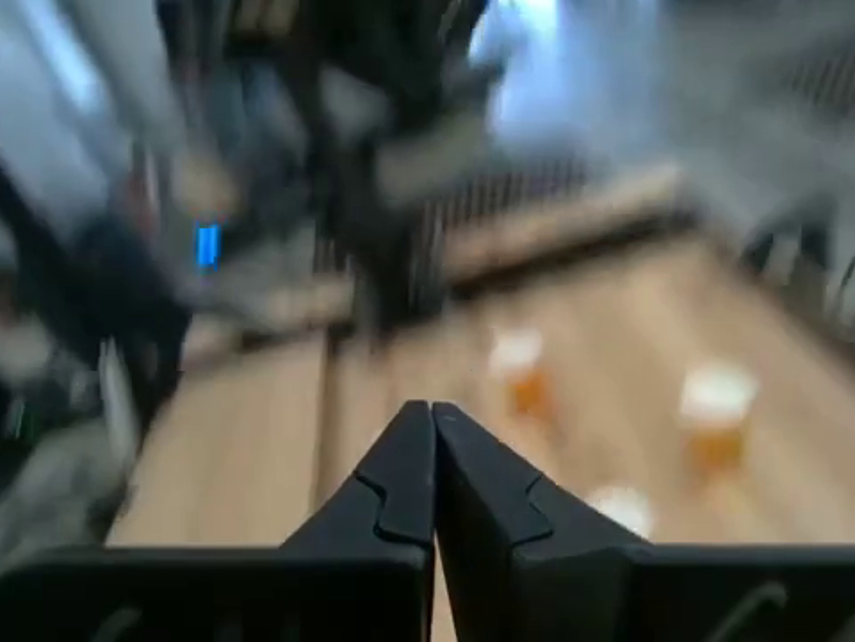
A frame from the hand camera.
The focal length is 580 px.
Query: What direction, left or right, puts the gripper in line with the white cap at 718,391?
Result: Going by the photo, right.
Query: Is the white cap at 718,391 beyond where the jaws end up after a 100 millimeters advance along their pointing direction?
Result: Yep
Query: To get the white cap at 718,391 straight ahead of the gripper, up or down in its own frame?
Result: You'd move down.
